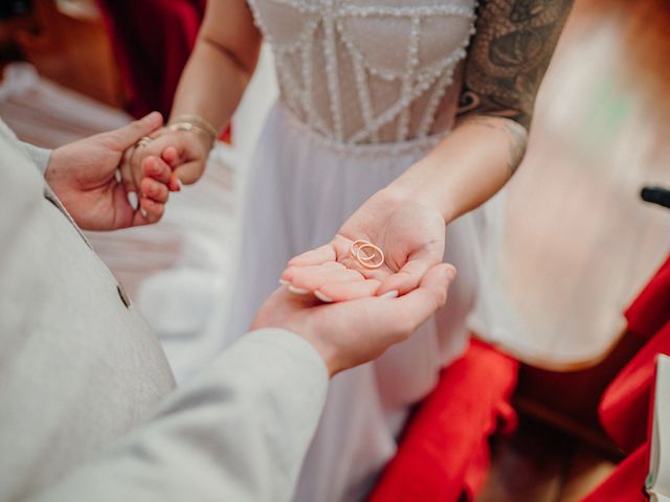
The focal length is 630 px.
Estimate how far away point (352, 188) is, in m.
0.67
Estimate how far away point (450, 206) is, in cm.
51.9
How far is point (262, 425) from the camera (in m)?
0.35
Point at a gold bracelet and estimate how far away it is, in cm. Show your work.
Position in the image: (197, 122)
Opposite edges: (175, 117), (218, 133)
Size in pixels = √((218 - 175)² + (133 - 117)²) = 46 px
True size ≈ 4.8 cm
Distance from the camera = focal length × true size / size in pixels = 630 × 4.8 / 46 = 65.7 cm
